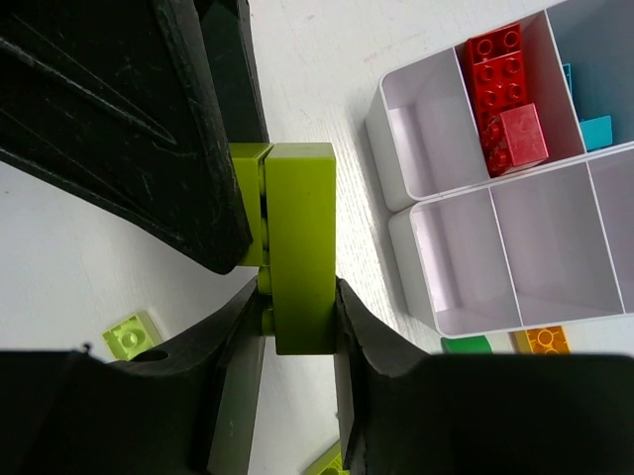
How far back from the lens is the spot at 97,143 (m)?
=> 0.09 m
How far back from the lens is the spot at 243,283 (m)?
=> 0.33 m
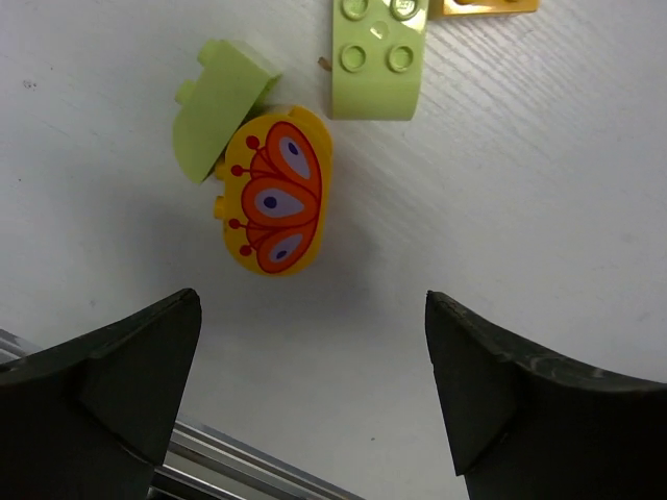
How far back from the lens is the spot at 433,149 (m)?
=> 0.17 m
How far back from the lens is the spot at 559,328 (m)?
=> 0.21 m
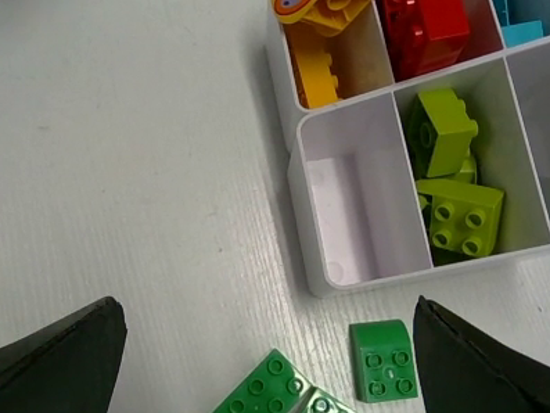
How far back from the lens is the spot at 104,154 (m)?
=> 0.36 m
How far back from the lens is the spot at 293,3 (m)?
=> 0.29 m
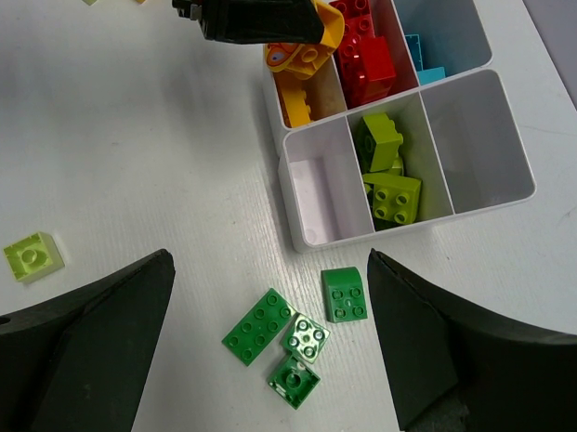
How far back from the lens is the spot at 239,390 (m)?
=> 0.31 m
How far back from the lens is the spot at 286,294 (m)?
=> 0.34 m
